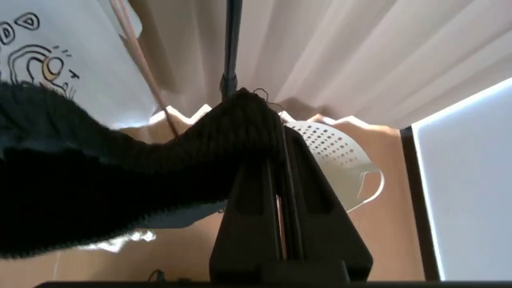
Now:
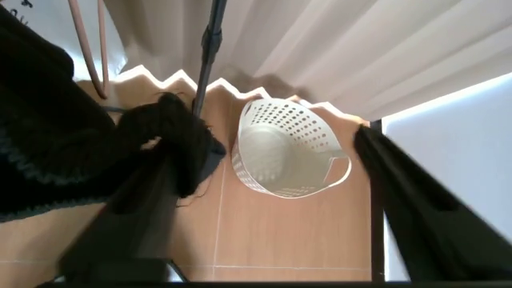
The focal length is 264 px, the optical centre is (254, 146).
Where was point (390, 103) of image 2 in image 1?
[417, 109]
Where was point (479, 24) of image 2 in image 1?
[497, 21]
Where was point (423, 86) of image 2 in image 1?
[449, 88]
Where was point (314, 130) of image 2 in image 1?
[341, 147]
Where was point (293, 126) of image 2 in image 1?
[319, 145]
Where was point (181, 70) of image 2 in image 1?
[205, 105]
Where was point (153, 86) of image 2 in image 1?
[181, 123]
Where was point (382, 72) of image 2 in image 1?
[402, 81]
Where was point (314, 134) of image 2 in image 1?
[342, 151]
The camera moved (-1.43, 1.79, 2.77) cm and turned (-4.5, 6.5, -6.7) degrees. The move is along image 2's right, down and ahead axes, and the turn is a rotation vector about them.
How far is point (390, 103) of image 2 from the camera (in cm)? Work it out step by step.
In image 1: (417, 109)
Lens distortion: small
Without the rotation = (417, 109) rotated by (4.5, -6.5, 6.7) degrees = (384, 107)
Parallax in x = 384 - 390 = -6 px, too small to triangulate
Depth ≈ 129.8 cm
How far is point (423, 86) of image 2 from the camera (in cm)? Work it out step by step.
In image 1: (449, 88)
Lens distortion: small
Without the rotation = (449, 88) rotated by (4.5, -6.5, 6.7) degrees = (415, 91)
Parallax in x = 415 - 423 = -8 px, too small to triangulate
Depth ≈ 108.9 cm
